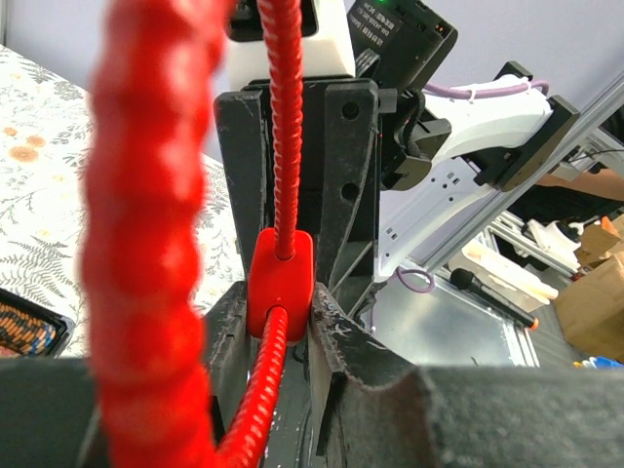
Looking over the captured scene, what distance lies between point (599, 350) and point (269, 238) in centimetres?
352.5

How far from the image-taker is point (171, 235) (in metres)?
0.040

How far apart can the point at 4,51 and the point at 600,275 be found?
3.474 m

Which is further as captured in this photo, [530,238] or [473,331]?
[530,238]

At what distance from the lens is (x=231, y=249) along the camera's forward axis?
2.340 feet

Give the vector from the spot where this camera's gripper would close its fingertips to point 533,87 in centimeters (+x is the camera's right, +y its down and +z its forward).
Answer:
(24.5, -17.4, 30.7)

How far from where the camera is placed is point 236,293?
12.6cm

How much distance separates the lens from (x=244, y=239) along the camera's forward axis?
0.593 ft

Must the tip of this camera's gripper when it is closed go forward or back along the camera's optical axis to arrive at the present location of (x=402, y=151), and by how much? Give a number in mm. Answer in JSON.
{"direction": "forward", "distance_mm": 156}

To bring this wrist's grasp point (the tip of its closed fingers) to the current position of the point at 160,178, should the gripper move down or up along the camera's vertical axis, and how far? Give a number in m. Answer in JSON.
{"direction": "up", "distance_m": 0.026}

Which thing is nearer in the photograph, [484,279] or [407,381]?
[407,381]

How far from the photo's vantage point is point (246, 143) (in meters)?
0.179

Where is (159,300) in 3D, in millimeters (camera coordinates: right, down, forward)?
(-15, 6, 39)

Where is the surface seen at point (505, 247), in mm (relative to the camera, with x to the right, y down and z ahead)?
(627, 43, 1405)

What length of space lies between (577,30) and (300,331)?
79.5 centimetres

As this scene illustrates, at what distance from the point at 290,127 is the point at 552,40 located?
2.575 feet

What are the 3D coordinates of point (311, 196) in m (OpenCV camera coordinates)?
(-0.001, -0.018, 0.202)

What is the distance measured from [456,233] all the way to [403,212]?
0.401m

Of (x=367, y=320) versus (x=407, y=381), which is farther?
(x=367, y=320)

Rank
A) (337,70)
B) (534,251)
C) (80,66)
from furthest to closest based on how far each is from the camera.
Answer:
(534,251)
(80,66)
(337,70)

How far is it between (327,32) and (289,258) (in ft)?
0.360

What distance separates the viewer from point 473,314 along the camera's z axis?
966 millimetres

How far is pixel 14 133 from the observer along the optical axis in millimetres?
640

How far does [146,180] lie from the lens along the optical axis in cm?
3.8

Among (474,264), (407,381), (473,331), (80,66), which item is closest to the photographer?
(407,381)

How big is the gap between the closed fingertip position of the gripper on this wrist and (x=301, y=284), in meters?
0.027

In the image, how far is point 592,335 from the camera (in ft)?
9.477
